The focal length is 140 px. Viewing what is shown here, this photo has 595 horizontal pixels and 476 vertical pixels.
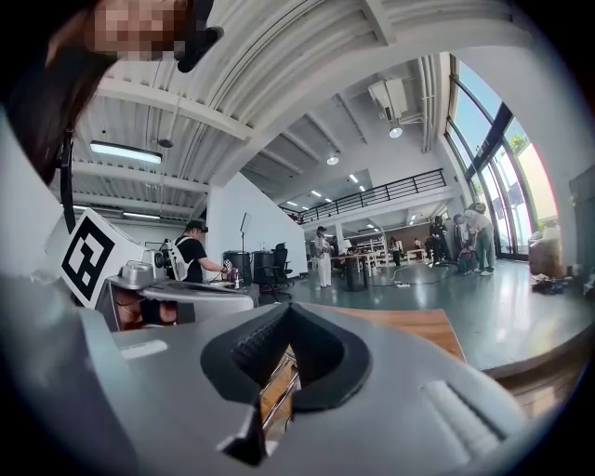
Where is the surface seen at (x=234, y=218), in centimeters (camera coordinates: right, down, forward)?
(-149.5, -42.8, 331.1)

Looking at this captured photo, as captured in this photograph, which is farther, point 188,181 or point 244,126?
point 188,181

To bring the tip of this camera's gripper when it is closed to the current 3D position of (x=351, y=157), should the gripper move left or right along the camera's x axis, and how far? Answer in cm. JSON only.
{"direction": "right", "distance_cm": 296.5}

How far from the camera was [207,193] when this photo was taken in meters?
3.15

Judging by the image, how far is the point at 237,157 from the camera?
2020mm

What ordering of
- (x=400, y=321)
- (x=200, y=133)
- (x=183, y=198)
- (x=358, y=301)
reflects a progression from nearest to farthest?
(x=400, y=321)
(x=200, y=133)
(x=358, y=301)
(x=183, y=198)

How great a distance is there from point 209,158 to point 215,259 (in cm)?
197.3

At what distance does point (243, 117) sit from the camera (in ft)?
5.03

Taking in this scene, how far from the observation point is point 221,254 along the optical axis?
2787mm

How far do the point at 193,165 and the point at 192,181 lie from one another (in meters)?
0.64

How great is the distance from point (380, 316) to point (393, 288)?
8.213 feet

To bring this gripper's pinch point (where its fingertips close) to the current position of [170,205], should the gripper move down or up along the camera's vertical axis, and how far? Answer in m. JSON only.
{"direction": "up", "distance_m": 1.025}

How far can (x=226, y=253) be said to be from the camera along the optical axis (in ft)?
9.73

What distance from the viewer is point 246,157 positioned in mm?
2053

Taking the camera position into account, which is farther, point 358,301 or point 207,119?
point 358,301

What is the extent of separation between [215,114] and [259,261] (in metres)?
3.30

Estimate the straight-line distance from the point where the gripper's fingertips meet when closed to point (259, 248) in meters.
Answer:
4.04

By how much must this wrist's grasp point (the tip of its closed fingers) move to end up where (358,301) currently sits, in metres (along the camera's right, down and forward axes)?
(1.113, 1.096, 2.111)

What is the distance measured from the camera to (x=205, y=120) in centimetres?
126.4

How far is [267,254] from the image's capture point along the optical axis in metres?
3.83

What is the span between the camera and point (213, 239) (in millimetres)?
2602

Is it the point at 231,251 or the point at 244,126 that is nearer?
the point at 244,126

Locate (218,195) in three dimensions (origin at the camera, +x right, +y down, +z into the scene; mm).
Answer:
(-1685, -897, 2831)

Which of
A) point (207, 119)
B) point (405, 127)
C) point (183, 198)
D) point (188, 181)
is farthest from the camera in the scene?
point (405, 127)

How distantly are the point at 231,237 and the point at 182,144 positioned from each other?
85.01 inches

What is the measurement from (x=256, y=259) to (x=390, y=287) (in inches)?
132.12

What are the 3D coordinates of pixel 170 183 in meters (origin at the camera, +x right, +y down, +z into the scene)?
(-2.780, -1.175, 2.424)
